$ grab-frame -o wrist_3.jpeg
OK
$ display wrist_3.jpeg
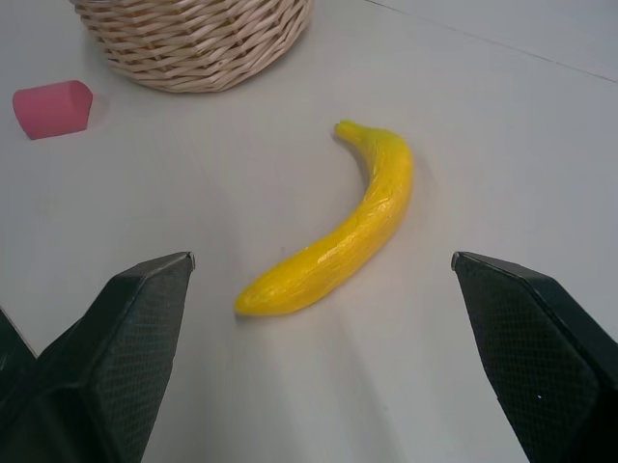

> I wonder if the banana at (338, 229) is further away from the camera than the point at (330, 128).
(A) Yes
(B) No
B
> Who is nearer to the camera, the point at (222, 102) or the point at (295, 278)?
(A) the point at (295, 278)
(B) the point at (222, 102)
A
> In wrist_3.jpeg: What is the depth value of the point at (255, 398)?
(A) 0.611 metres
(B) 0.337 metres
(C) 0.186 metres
C
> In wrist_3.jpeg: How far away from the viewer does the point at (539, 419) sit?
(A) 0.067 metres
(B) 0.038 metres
A
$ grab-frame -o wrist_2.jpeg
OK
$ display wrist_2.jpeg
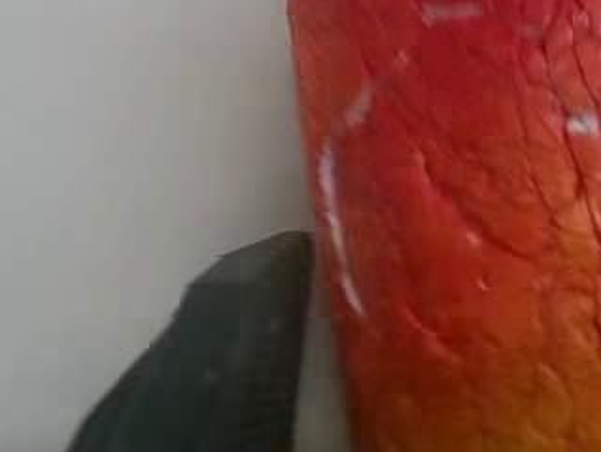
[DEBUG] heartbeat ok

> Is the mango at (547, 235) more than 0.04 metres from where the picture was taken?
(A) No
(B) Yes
B
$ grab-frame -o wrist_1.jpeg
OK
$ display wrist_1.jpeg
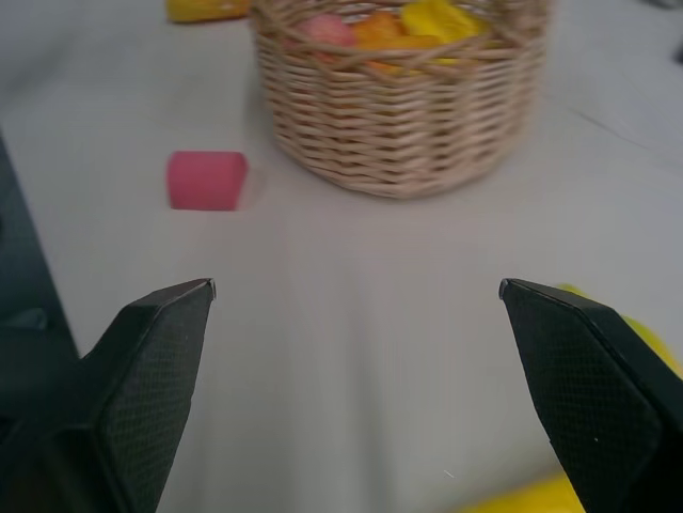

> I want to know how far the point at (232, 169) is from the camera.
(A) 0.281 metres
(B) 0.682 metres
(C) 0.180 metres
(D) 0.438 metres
A
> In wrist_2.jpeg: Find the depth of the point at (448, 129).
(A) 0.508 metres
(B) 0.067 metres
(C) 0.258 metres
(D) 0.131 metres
B
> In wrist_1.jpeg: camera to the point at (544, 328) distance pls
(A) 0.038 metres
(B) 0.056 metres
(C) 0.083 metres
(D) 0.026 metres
C
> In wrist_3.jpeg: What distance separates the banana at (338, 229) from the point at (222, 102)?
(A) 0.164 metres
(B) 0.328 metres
A
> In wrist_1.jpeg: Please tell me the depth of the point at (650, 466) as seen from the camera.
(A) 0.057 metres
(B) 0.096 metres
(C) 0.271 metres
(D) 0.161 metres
A
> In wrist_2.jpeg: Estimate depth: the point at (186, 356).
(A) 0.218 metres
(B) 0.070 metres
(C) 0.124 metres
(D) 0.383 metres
B
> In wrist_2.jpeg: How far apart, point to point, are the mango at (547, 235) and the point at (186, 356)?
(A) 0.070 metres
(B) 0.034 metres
B
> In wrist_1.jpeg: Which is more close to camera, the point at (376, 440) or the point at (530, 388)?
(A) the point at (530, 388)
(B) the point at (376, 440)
A
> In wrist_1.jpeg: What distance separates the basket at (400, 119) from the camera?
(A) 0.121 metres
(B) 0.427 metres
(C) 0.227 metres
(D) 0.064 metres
C
